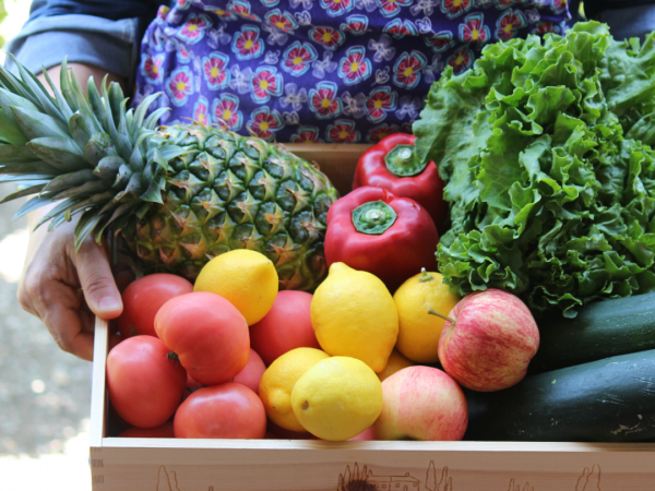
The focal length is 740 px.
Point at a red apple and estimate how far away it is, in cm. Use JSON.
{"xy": [488, 340], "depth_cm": 48.9}
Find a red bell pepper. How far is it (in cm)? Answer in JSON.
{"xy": [381, 235], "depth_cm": 59.7}
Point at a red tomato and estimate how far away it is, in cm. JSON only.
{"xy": [205, 335], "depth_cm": 49.1}
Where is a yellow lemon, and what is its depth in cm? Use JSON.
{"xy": [355, 316], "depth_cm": 53.1}
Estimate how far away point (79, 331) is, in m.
0.614
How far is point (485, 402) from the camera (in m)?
0.529
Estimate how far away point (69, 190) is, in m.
0.555
